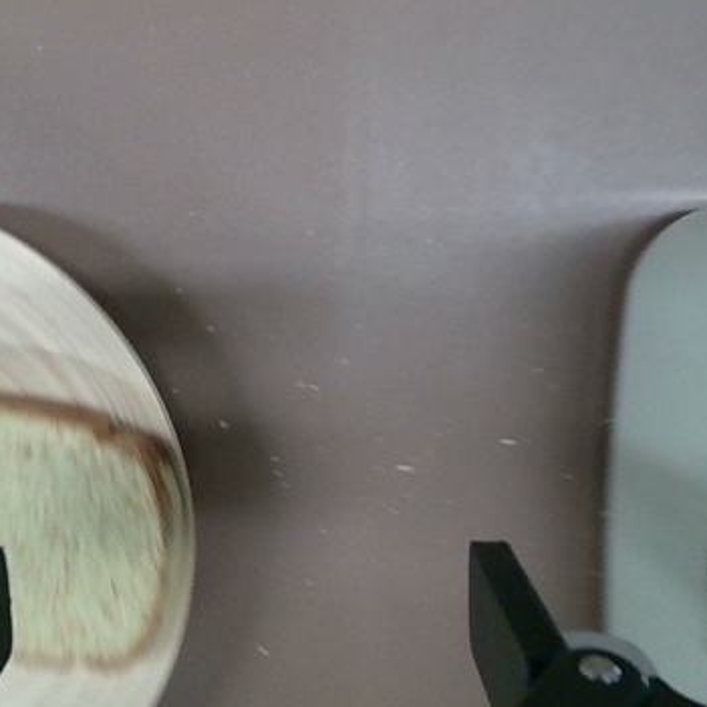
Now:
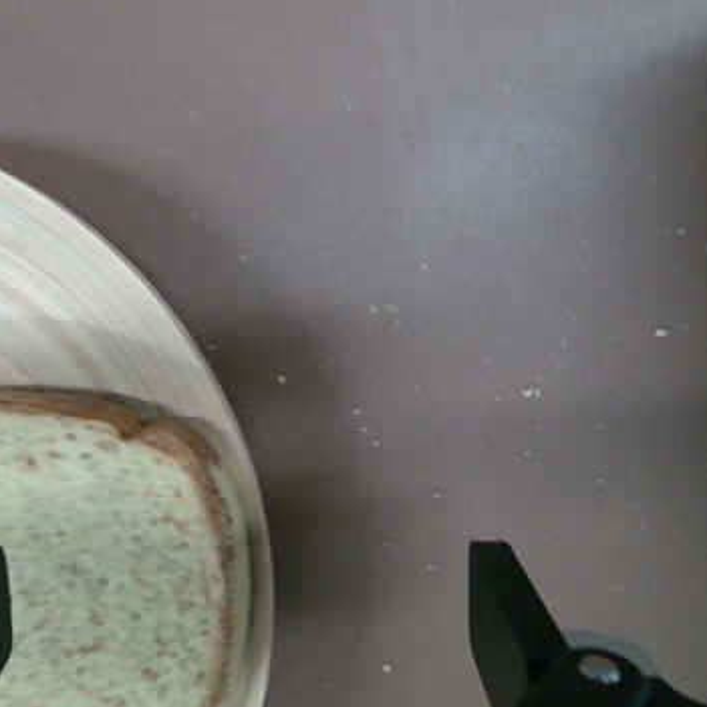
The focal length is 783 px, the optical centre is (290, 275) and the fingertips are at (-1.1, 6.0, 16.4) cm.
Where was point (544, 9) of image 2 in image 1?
[469, 186]
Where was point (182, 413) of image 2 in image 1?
[135, 425]
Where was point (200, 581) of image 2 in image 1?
[147, 548]
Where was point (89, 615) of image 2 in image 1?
[64, 565]
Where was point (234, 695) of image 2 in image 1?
[165, 629]
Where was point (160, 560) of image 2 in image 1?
[119, 530]
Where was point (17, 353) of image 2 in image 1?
[12, 369]
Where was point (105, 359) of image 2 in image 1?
[82, 382]
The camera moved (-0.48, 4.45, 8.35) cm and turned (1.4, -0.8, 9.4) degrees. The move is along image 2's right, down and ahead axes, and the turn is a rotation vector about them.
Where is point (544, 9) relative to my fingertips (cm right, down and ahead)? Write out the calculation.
Match in image 1: (469, 186)
Lens distortion: small
Without the rotation = (469, 186) rotated by (-1.4, 0.8, -9.4) degrees = (465, 176)
Shift in y = 176 - 9 = 167 px
Pixels from centre = 176 - 275 = -99 px
Depth = (focal length × move down - pixels from centre × move ahead) / shift = (783 × 4.45 - (-99) × 8.35) / 167 = (3484.35 - (-826.65)) / 167 = 4311 / 167 = 25.8 cm
Right of the camera = (x - centre x) × depth / focal length = (544 - 290) × 25.8 / 783 = 8.4 cm
Down from the camera = (y - centre y) × depth / focal length = (9 - 275) × 25.8 / 783 = -8.8 cm
Offset = (right, down, depth) - fingertips = (8.4, -8.8, 25.8) - (-1.1, 6.0, 16.4) = (9.5, -14.8, 9.4) cm
If I closed now, would that point be between the fingertips? no
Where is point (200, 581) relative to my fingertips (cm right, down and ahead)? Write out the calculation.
Match in image 1: (147, 548)
Lens distortion: small
Without the rotation = (147, 548) rotated by (-1.4, 0.8, -9.4) degrees = (205, 588)
Shift in y = 588 - 581 = 7 px, too small to triangulate
Depth ≈ 23.1 cm
Right of the camera = (x - centre x) × depth / focal length = (200 - 290) × 23.1 / 783 = -2.7 cm
Down from the camera = (y - centre y) × depth / focal length = (581 - 275) × 23.1 / 783 = 9.0 cm
Offset = (right, down, depth) - fingertips = (-2.7, 9.0, 23.1) - (-1.1, 6.0, 16.4) = (-1.6, 3.0, 6.7) cm
If I closed now, would that point be between the fingertips? no
